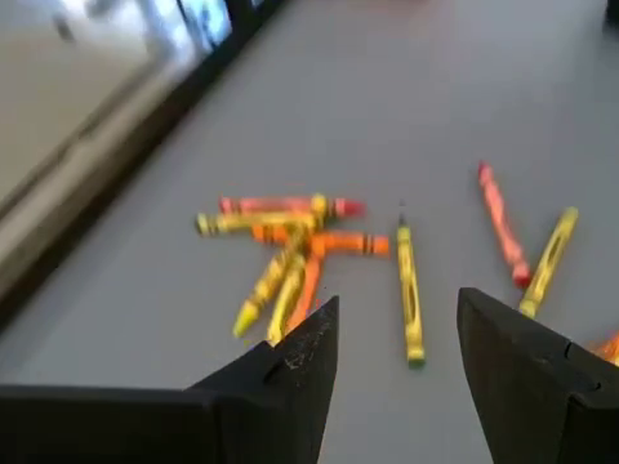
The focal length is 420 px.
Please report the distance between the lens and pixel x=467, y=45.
roughly 355 millimetres
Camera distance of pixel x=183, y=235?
roughly 271 millimetres
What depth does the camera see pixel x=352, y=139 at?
roughly 304 millimetres
